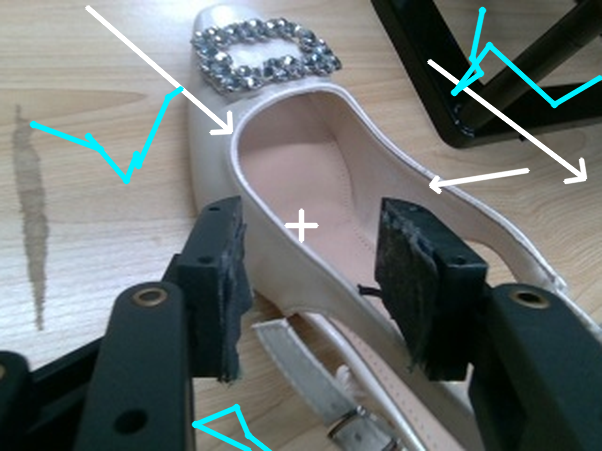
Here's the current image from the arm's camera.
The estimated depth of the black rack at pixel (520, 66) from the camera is 20 cm.
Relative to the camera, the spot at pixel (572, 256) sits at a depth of 25 cm.
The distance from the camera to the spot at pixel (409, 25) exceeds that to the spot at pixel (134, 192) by 9 cm.
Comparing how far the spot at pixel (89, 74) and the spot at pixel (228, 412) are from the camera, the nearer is the spot at pixel (228, 412).
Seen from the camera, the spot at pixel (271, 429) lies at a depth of 15 cm.
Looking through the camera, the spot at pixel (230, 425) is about 15 cm away.
